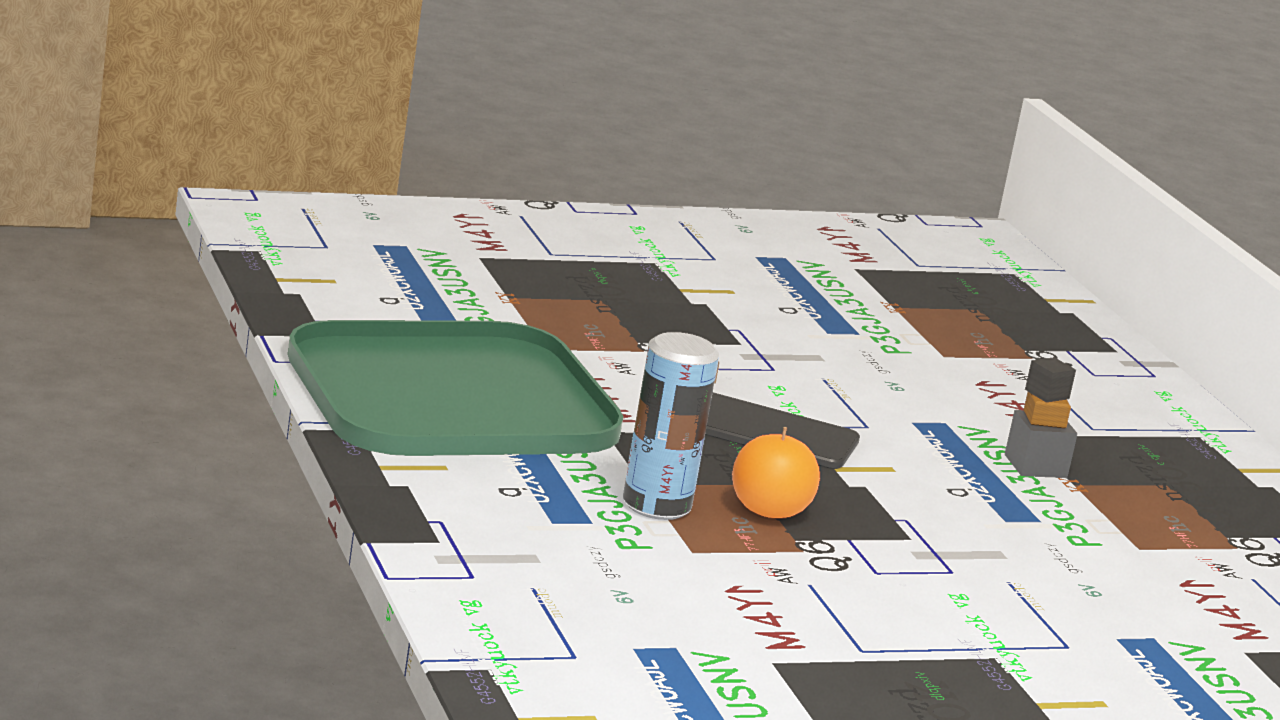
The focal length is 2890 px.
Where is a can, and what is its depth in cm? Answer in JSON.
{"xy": [670, 425], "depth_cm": 213.8}
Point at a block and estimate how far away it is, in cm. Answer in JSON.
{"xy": [1047, 412], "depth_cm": 234.9}
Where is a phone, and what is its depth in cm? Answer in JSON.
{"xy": [769, 420], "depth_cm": 236.1}
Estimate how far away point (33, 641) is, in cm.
331.1
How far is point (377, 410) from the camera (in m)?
2.269
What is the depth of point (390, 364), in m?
2.359
